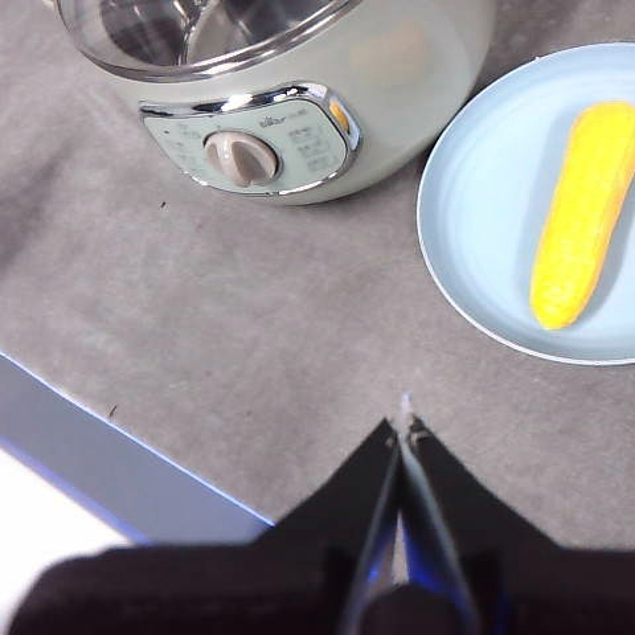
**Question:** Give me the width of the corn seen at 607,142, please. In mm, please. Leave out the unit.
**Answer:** 33

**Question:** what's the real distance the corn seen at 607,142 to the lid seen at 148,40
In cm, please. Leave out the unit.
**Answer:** 29.2

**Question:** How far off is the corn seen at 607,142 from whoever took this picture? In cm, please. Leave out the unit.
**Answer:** 32.0

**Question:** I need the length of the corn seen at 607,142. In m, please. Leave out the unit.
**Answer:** 0.131

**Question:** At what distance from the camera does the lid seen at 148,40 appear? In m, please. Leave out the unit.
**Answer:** 0.384

